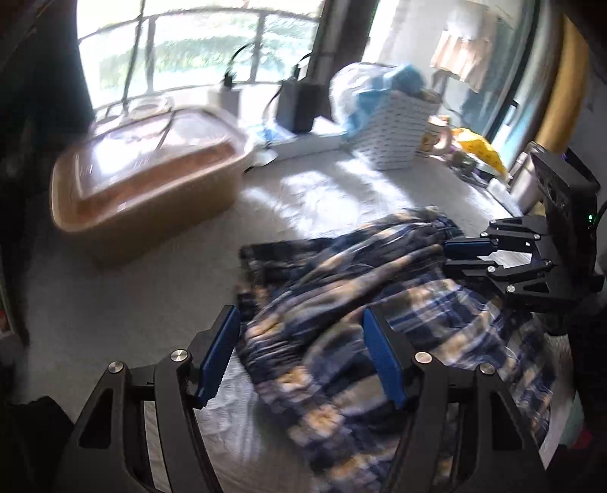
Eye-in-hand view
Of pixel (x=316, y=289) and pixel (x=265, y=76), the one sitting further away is pixel (x=265, y=76).
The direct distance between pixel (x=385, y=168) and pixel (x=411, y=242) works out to 16.7 centimeters.
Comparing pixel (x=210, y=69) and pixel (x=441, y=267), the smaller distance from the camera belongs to pixel (x=441, y=267).
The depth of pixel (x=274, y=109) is 24.8 centimeters.
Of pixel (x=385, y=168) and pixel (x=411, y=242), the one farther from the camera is pixel (x=385, y=168).
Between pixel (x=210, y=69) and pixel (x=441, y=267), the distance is 187.5 centimeters.
